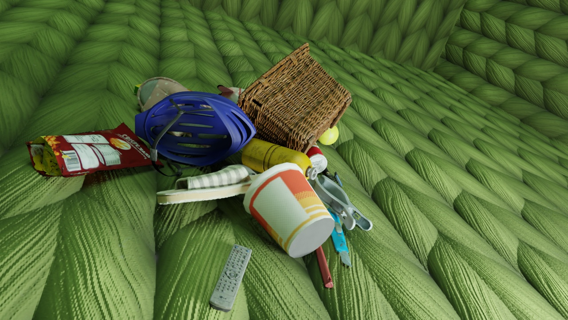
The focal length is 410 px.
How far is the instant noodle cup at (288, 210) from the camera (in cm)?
70.4
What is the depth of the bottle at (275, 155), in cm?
87.2
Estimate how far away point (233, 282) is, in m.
0.591
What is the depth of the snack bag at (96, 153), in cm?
74.6
